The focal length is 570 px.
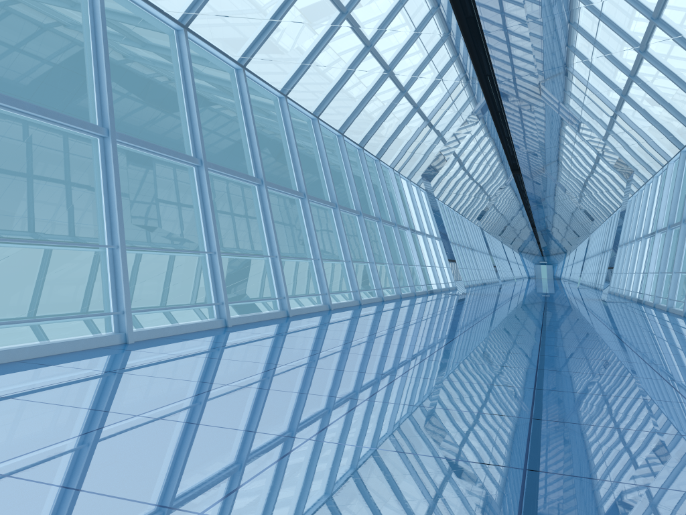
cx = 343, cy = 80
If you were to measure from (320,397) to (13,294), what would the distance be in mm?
49942

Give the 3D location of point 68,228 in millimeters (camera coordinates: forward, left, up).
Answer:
(44400, 21475, -11555)

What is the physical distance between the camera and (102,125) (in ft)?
22.1

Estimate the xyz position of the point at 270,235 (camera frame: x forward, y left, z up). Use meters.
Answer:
(9.89, 1.27, -2.69)

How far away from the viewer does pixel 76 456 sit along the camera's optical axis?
2428 mm

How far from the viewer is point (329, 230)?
101ft

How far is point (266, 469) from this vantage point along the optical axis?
235 centimetres

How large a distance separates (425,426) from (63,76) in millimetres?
52771

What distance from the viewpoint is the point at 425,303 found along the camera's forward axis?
14304 mm

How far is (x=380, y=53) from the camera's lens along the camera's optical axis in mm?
8417

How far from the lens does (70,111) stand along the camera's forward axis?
158ft

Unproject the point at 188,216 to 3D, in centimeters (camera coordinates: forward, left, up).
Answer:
(3875, 1055, -926)

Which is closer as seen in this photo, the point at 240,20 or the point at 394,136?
the point at 240,20

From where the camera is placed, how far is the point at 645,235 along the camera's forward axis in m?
18.9

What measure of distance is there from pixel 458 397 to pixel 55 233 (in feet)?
158

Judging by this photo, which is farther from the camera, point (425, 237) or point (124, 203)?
point (124, 203)

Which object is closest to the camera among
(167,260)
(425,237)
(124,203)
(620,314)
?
(620,314)

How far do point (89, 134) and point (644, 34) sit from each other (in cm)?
725

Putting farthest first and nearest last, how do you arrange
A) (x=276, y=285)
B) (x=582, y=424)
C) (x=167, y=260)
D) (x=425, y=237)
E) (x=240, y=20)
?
(x=167, y=260) > (x=425, y=237) > (x=276, y=285) > (x=240, y=20) > (x=582, y=424)

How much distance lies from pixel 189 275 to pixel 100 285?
9.25 m

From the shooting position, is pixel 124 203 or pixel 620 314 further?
pixel 124 203

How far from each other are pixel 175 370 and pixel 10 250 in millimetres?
49448

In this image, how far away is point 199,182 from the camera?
836 centimetres
